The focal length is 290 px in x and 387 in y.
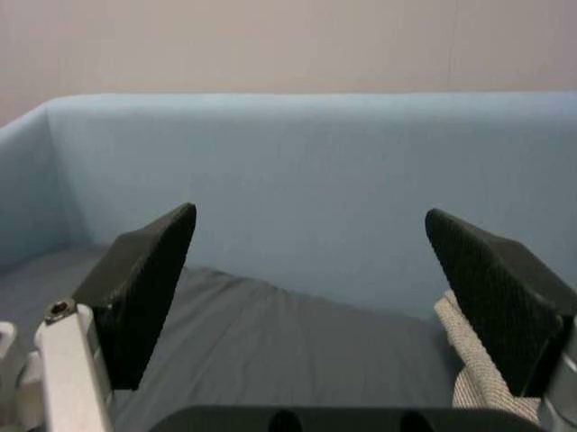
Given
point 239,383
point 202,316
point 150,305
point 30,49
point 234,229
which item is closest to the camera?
point 150,305

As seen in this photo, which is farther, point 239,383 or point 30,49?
point 30,49

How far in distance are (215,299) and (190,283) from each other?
0.286ft

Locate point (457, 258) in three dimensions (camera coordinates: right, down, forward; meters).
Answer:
(0.063, 0.011, 0.105)

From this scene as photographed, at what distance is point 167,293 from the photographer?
10.2cm

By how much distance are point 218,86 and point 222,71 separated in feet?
0.11

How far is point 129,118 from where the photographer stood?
2.606 feet

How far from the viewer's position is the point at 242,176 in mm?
722

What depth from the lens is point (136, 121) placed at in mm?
789

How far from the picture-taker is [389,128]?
60.3 cm

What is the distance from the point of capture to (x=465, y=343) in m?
0.43

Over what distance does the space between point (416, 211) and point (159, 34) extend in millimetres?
776

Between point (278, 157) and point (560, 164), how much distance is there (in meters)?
0.54

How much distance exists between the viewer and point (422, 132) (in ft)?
1.92

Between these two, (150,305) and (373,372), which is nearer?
(150,305)

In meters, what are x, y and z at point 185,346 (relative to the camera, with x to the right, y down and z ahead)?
(-0.178, 0.171, 0.520)

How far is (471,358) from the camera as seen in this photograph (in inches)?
16.41

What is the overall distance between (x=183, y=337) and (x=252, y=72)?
20.98 inches

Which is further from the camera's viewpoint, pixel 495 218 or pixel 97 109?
pixel 97 109

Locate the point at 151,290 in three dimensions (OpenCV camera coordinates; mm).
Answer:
(-42, 17, 92)

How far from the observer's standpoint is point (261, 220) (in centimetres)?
72.6

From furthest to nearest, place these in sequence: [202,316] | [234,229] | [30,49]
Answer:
1. [30,49]
2. [234,229]
3. [202,316]

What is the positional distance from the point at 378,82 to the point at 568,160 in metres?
0.38
